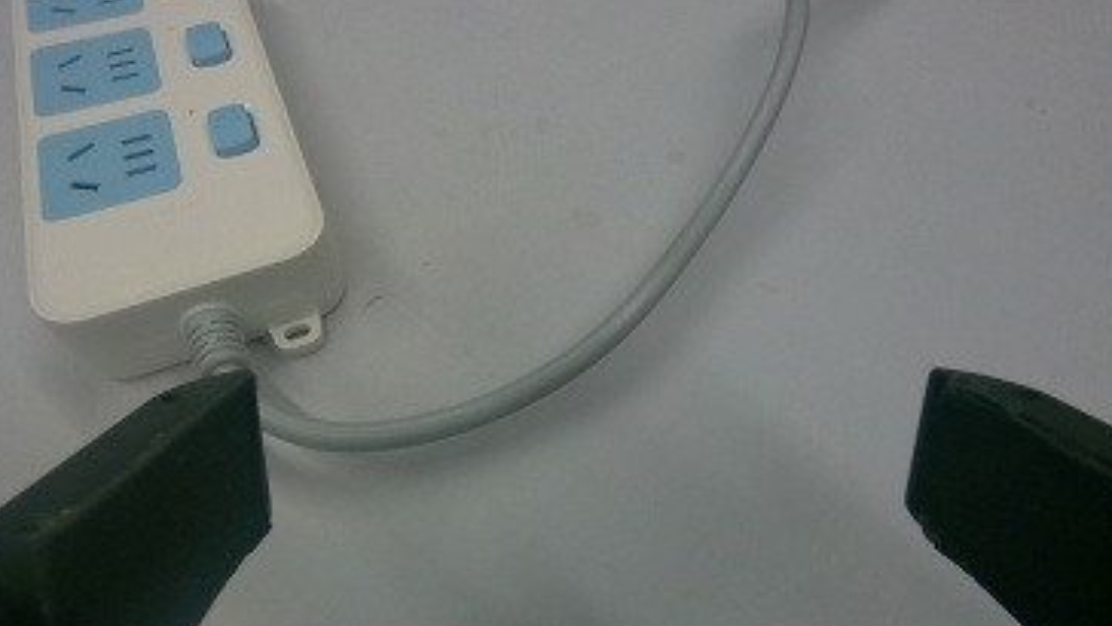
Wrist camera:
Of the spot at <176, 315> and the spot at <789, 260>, the spot at <789, 260> is lower.
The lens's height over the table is 15.6 centimetres.
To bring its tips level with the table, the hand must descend 5.6 centimetres.
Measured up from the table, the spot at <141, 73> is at 3.0 centimetres.
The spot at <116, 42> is 3.0 centimetres above the table.
